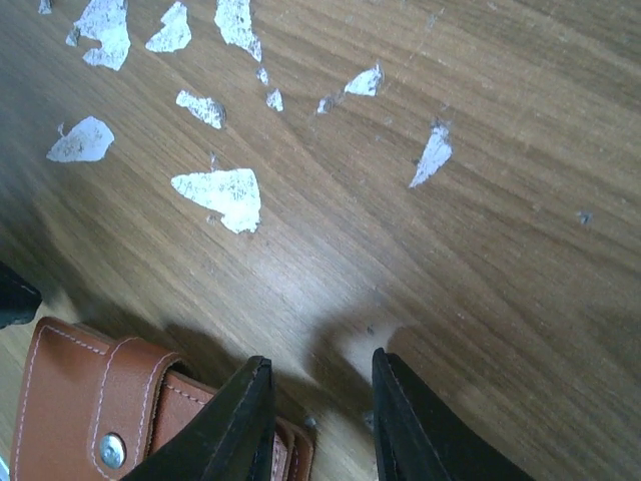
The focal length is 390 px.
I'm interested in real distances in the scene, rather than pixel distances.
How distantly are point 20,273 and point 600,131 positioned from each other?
0.20m

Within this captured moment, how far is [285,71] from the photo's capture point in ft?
0.34

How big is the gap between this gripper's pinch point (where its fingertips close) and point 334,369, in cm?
0.8

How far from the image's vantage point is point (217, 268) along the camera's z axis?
0.12m

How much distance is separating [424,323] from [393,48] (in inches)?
2.53

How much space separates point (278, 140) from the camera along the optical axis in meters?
0.10

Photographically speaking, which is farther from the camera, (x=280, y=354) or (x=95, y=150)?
(x=95, y=150)

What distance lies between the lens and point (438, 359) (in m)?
0.09

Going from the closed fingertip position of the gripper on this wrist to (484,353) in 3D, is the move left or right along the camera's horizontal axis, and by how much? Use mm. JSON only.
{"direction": "right", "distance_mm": 36}

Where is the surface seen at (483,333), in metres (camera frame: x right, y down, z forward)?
(0.036, 0.020, 0.087)

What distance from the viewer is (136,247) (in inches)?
5.15

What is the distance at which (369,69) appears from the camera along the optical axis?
0.09m

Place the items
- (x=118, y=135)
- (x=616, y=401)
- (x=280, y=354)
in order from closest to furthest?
(x=616, y=401) < (x=280, y=354) < (x=118, y=135)

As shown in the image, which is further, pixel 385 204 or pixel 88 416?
pixel 88 416

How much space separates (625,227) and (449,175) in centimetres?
3.5

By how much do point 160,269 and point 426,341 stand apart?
86mm

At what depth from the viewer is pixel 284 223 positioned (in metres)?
0.11

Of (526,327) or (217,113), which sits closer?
(526,327)

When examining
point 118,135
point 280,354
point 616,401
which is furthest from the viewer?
point 118,135

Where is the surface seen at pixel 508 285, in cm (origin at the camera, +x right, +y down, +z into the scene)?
(4.0, 0.9, 8.4)

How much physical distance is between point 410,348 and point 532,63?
0.220 ft

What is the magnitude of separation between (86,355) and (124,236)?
0.129 feet

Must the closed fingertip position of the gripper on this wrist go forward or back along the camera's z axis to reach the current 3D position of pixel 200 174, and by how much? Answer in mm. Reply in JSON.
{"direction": "forward", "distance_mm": 21}

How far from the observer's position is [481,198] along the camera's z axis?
0.278 ft

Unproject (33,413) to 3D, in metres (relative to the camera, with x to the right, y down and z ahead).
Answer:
(-0.098, 0.058, 0.132)

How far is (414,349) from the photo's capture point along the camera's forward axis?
93 mm

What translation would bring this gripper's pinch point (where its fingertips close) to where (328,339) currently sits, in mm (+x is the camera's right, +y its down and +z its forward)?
(1, -7, 7)
